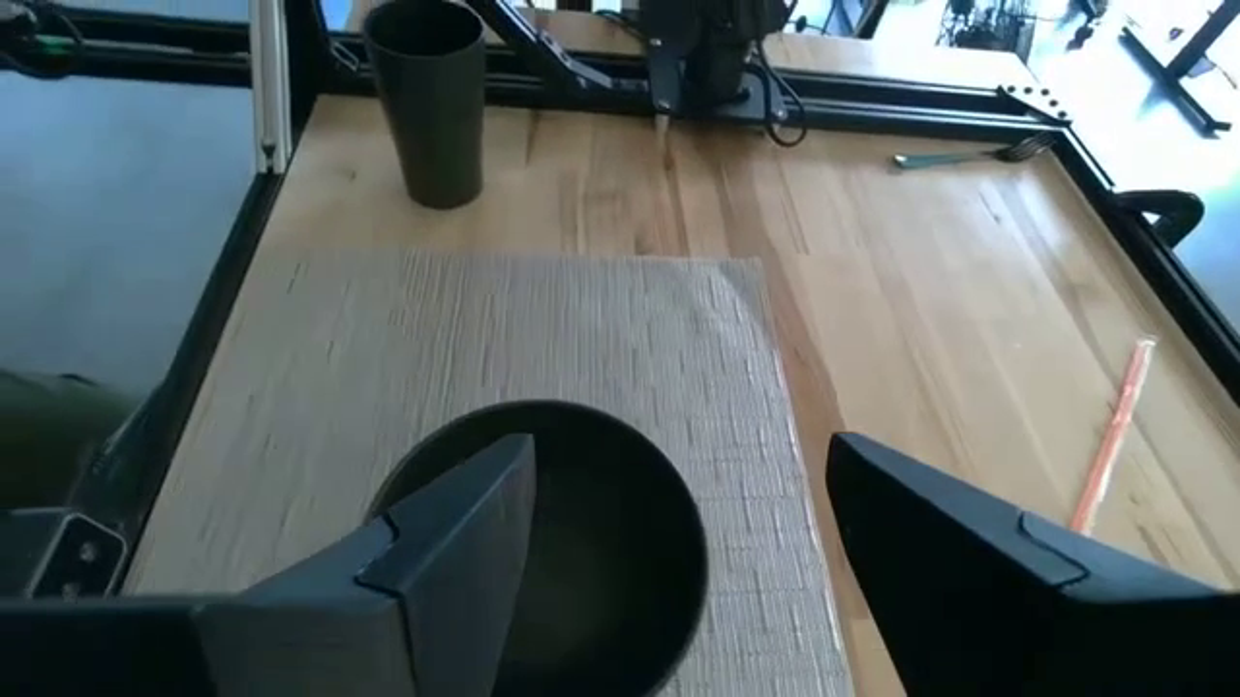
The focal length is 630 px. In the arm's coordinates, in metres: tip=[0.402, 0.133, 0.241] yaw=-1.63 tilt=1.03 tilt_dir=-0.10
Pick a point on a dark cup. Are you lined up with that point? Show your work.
Dark cup: pixel (431, 97)
Going straight down, the gripper lands at: (626, 679)
Error right in the image ≈ -0.137 m
Error up in the image ≈ 0.329 m
Image right, in the arm's axes = (cos(yaw), sin(yaw)) = (cos(-1.63), sin(-1.63)) = (-0.059, -0.998)
Image up, in the arm's axes = (-sin(yaw), cos(yaw)) = (0.998, -0.059)
Move = error right · image right + error up · image up = -0.137 · (-0.059, -0.998) + 0.329 · (0.998, -0.059) = (0.336, 0.117) m
New position = tip + move = (0.402, 0.133) + (0.336, 0.117) = (0.738, 0.250) m
Length of the move = √(0.336² + 0.117²) = 0.356 m
Lined up (within 0.02 m)? 0.356 ≥ 0.02, so no
